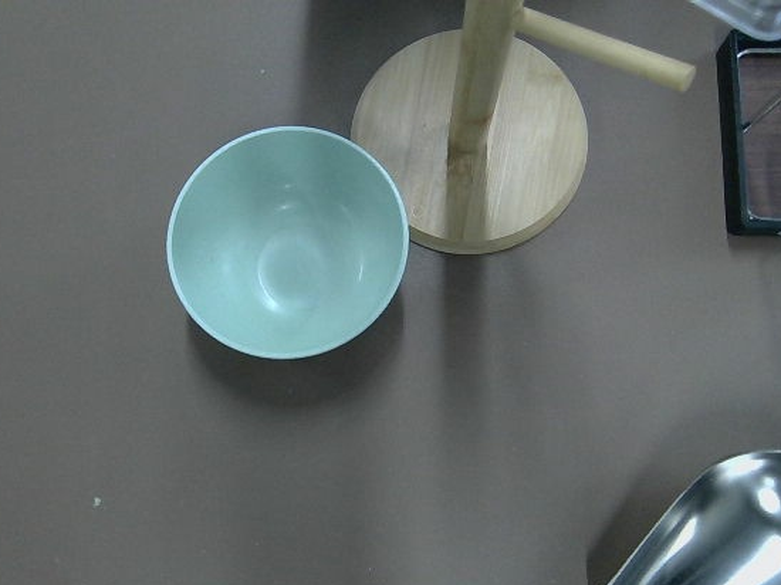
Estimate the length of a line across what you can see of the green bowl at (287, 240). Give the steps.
True span ~ 13.3 cm
Edges: (179, 296), (395, 188)
Span in pixels = sqrt((395 - 179)**2 + (296 - 188)**2) = 241 px
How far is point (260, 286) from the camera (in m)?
0.405
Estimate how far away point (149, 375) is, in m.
0.410
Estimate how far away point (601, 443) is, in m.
0.389
